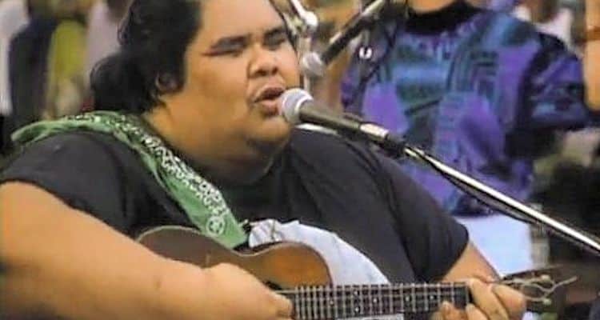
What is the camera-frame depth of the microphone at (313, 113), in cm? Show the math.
Opposite edges: (280, 98), (401, 154)
Actual size across the line of sight ≈ 16.8 cm
Size in the image = √((401 − 280)² + (154 − 98)²) = 133 px
Focal length ≈ 3640 px
Depth = focal length × actual size ÷ size in the image = 3640 × 16.8 ÷ 133 = 459.8 cm
